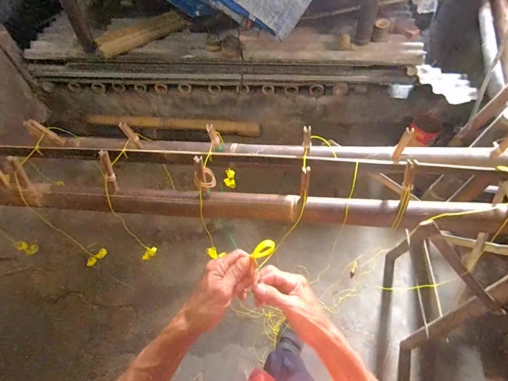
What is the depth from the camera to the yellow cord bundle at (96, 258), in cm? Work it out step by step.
Edge pixels: (86, 265), (106, 249)
Real span across the view ≈ 7.5 cm
Apparent span = √((106 − 86)² + (265 − 249)²) = 26 px
Focal length ≈ 300 px
Depth = focal length × real span ÷ apparent span = 300 × 7.5 ÷ 26 = 86.5 cm
